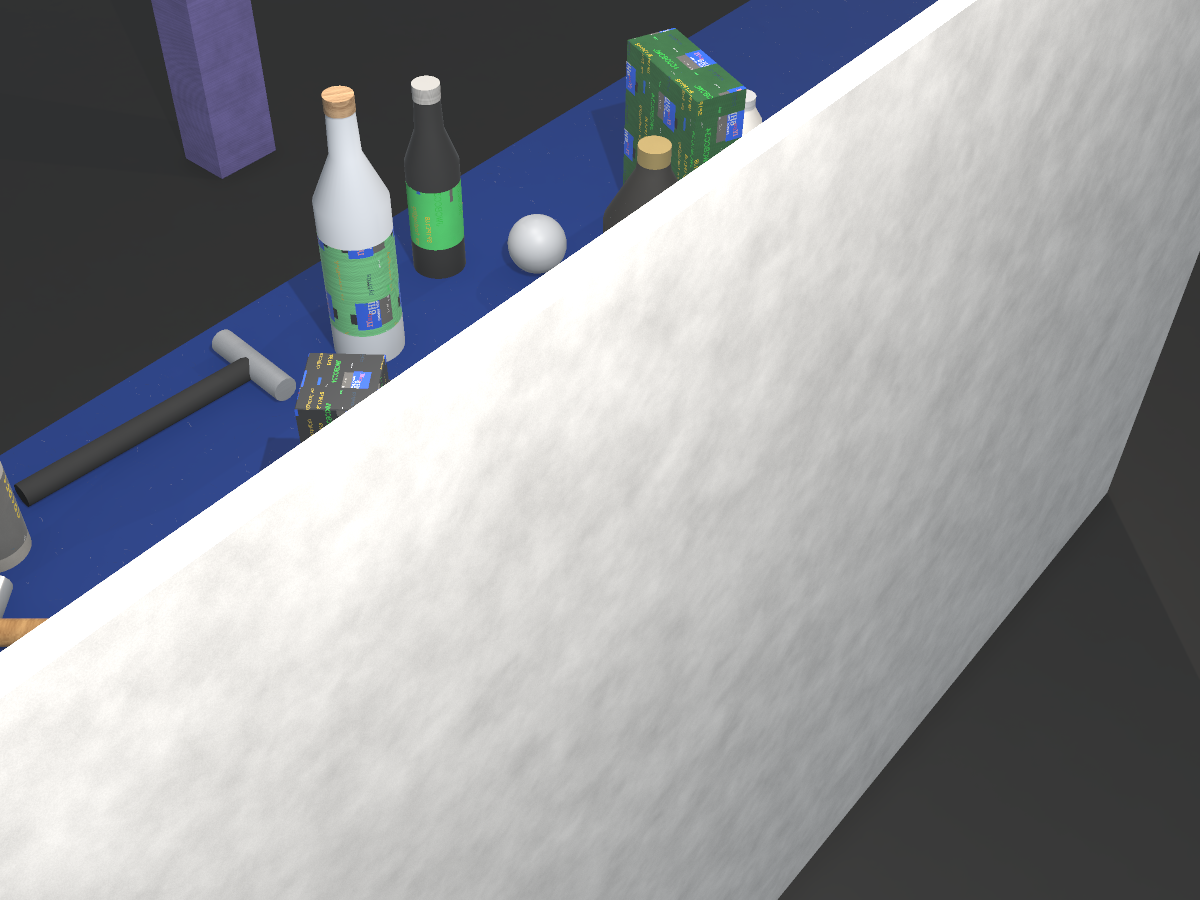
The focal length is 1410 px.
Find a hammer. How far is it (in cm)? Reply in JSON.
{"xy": [162, 416], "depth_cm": 140.6}
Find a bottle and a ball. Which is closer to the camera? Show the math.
Bottle: pixel (356, 239), depth ≈ 138.4 cm
Ball: pixel (537, 243), depth ≈ 156.8 cm
Depths: 138.4 < 156.8
Answer: bottle
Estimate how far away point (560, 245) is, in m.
1.58
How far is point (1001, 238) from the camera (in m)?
1.30
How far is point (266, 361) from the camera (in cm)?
146.2
